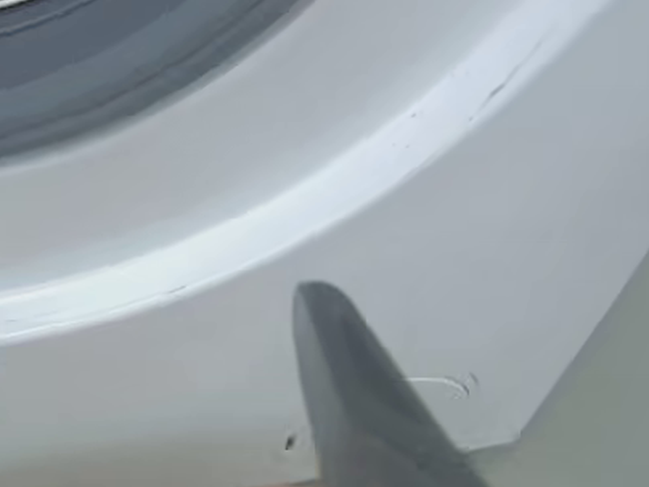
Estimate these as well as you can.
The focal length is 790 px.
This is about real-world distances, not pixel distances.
**Please compute the straight-line distance between the spot at <585, 401> and the spot at <24, 116>.**
488 millimetres

**Is the spot at <444, 167> further away from the camera than the spot at <24, 116>? (yes/no)**
yes

**Work out how far the spot at <508, 421> is from the camera's viewpoint.**
519 millimetres

**What's the range from the camera to the spot at <216, 357>?**
365 millimetres

**What's the as-the-crow-flies distance from the spot at <508, 421> to the spot at <216, 357>?**
229 millimetres

**is the spot at <158, 36> more distant from the lens than the spot at <485, 127>
(yes/no)**
no

